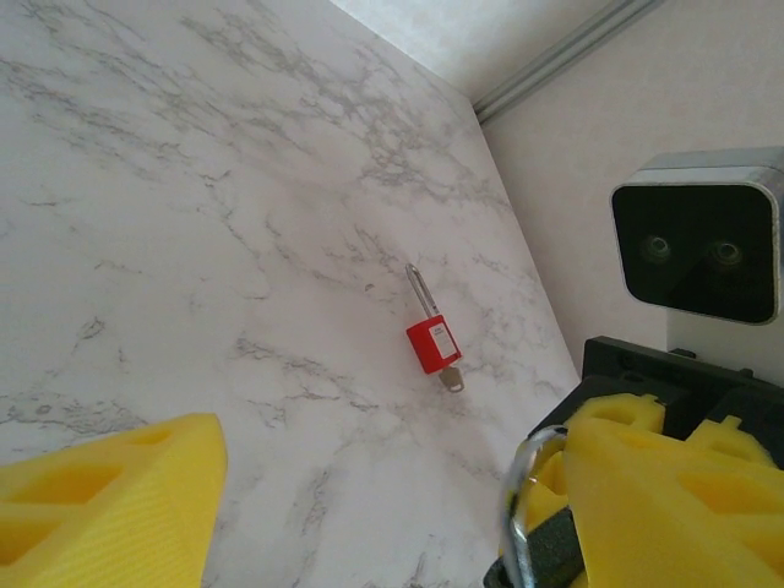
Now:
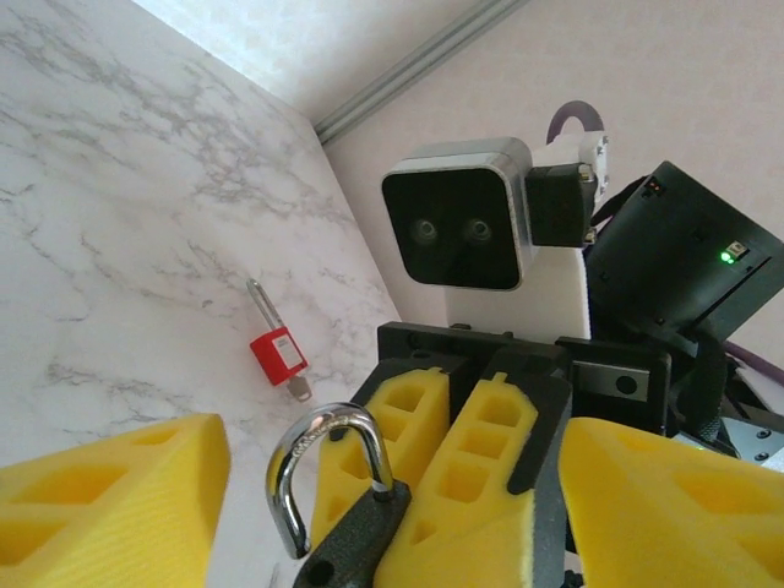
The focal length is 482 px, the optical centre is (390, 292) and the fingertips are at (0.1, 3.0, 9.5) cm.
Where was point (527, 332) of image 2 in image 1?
[770, 373]
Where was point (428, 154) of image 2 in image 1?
[672, 165]
